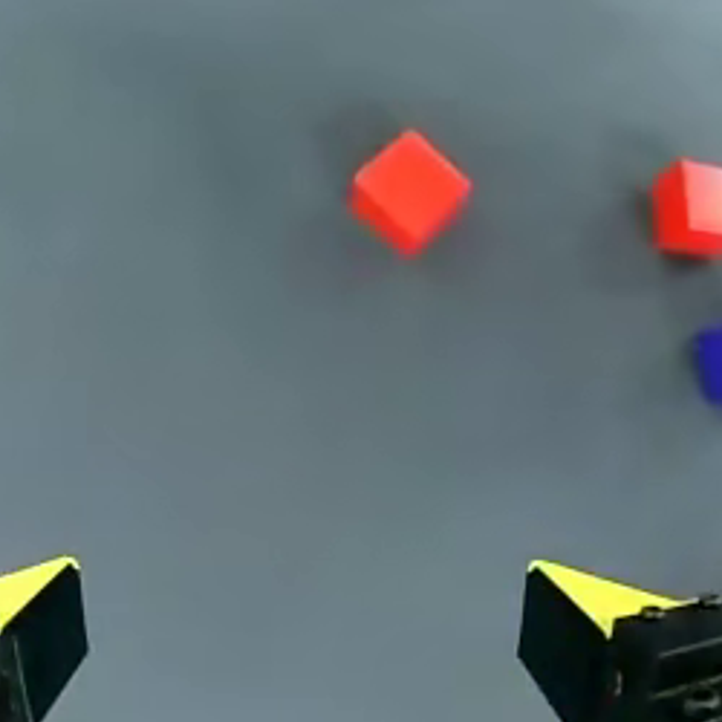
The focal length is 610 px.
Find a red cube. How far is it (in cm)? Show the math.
Position in the image: (414, 192)
Edge pixels: (371, 157), (444, 230)
Apparent span = sqrt((444 - 371)^2 + (230 - 157)^2) = 103 px
Physical span ≈ 3.7 cm
Depth = focal length * physical span / apparent span = 610 * 3.7 / 103 = 21.9 cm
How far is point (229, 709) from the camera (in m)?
0.212
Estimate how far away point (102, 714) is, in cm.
21.5
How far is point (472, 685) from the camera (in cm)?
20.6
